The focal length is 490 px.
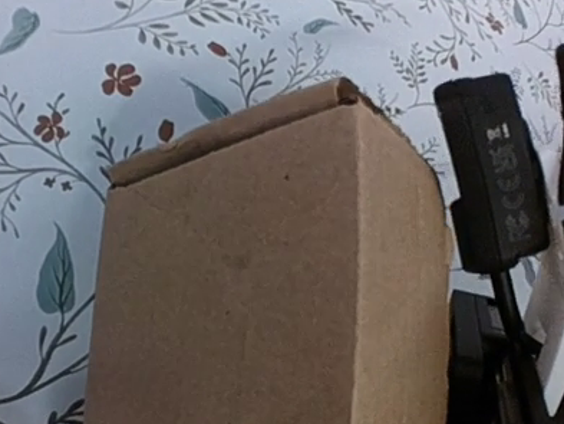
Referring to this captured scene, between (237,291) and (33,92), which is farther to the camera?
(33,92)

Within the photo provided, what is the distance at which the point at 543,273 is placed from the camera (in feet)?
0.45

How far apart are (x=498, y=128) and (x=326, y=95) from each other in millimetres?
49

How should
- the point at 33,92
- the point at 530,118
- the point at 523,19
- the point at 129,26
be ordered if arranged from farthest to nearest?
1. the point at 523,19
2. the point at 530,118
3. the point at 129,26
4. the point at 33,92

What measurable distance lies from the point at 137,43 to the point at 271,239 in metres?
0.14

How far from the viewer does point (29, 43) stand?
17.5cm

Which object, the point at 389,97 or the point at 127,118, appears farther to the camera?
the point at 389,97

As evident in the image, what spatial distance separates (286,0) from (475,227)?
6.56 inches

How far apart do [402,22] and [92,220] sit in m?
0.21

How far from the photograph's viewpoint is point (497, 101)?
118 mm

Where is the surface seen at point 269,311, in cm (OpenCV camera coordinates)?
(-0.3, 2.0, 9.9)

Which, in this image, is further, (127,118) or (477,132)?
(127,118)

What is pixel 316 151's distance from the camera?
103 mm

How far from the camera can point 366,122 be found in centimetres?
10.2

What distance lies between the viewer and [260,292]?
102 mm

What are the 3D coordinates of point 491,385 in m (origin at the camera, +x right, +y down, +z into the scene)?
(0.065, 0.051, 0.133)

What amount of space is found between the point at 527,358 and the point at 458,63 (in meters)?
0.21

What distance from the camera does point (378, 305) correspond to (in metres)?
0.09

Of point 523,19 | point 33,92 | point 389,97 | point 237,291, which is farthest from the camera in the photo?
point 523,19

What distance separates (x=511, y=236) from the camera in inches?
4.82

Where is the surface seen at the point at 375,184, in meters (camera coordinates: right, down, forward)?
(0.019, -0.006, 0.099)

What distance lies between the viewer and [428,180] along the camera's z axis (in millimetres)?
124

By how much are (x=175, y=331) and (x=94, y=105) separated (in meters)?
0.11
